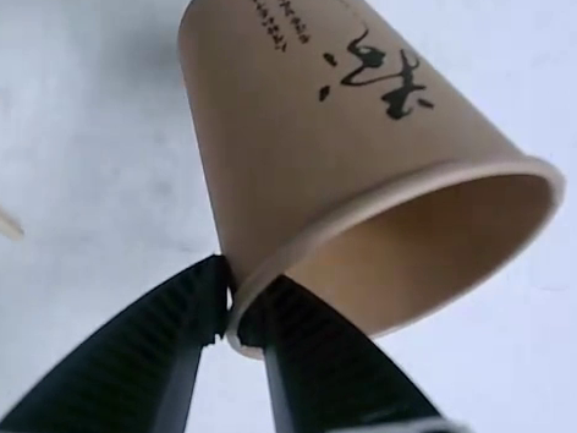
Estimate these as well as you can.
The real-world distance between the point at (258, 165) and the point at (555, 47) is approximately 178 mm.
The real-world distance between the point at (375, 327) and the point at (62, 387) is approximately 95 mm.
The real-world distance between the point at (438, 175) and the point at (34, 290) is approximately 199 mm.
